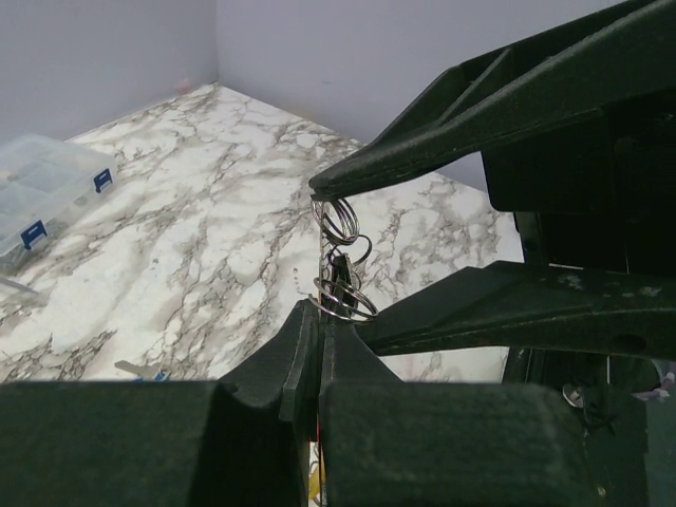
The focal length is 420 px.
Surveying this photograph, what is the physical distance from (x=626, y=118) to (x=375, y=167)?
0.231 feet

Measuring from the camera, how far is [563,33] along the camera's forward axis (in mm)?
125

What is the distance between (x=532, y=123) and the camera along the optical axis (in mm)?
105

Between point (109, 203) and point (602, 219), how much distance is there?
0.580 meters

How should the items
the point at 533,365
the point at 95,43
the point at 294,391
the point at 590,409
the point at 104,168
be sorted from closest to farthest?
the point at 294,391 → the point at 590,409 → the point at 533,365 → the point at 104,168 → the point at 95,43

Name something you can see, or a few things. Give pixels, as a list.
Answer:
- split keyrings (340, 224)

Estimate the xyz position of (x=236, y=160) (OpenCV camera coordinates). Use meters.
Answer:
(-0.173, -0.162, 0.680)

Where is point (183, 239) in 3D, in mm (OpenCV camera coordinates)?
(-202, -25, 528)

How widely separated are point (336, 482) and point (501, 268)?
136 millimetres

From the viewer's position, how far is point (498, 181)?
0.165 metres

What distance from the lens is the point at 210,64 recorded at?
34.08 inches

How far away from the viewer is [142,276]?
1.555 ft

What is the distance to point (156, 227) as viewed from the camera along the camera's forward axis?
53.5 centimetres

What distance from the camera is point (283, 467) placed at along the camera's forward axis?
59 mm

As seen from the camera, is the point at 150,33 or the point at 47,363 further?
the point at 150,33

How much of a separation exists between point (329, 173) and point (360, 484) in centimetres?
10.4

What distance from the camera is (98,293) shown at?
447 mm

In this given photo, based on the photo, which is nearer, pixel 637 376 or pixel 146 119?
pixel 637 376
